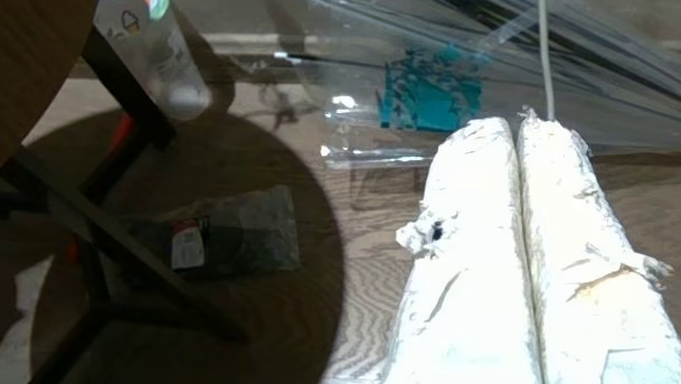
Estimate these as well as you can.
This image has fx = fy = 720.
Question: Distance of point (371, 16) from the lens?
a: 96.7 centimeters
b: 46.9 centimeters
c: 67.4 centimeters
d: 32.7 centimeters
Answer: c

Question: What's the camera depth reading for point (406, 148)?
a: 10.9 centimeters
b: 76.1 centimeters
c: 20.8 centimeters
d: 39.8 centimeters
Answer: b

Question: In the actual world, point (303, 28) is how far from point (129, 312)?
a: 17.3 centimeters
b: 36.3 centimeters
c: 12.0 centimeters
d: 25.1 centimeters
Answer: b

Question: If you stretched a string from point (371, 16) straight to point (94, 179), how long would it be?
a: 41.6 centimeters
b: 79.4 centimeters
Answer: a

